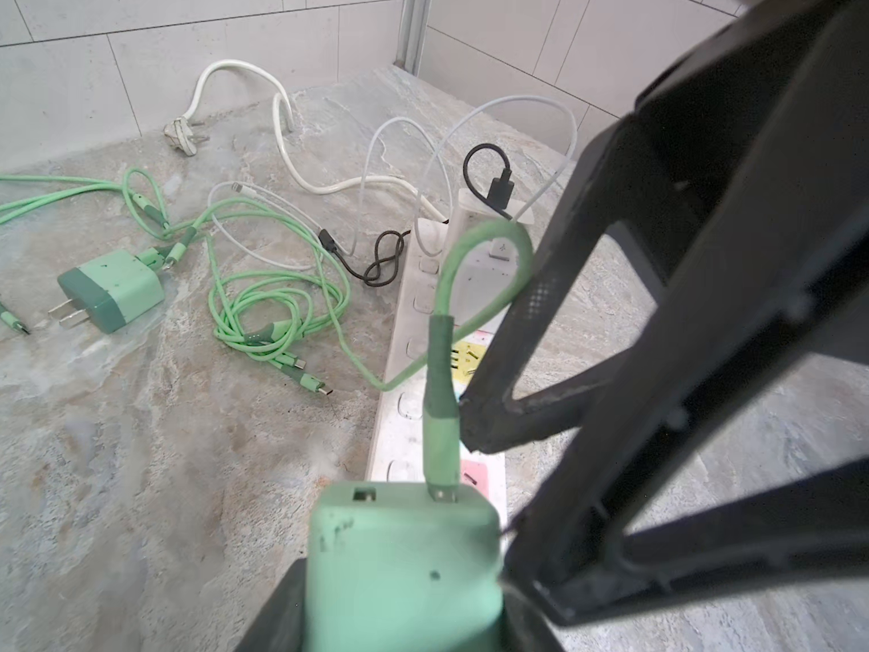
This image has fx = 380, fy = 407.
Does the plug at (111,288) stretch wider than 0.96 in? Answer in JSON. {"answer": true}
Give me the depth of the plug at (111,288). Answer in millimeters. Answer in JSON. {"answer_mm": 250}
